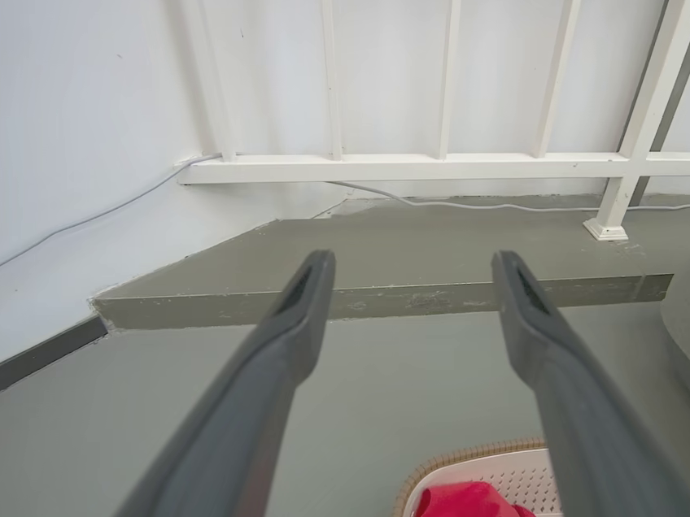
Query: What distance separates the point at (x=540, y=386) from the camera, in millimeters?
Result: Around 74 mm
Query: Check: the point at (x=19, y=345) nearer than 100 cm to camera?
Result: Yes
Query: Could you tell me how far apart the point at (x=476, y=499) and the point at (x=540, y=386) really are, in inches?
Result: Around 16.1 in
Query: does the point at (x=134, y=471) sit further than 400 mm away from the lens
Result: Yes
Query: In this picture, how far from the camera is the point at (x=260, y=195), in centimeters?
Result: Around 86.9 cm
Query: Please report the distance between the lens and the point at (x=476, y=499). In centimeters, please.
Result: Around 40.2 cm
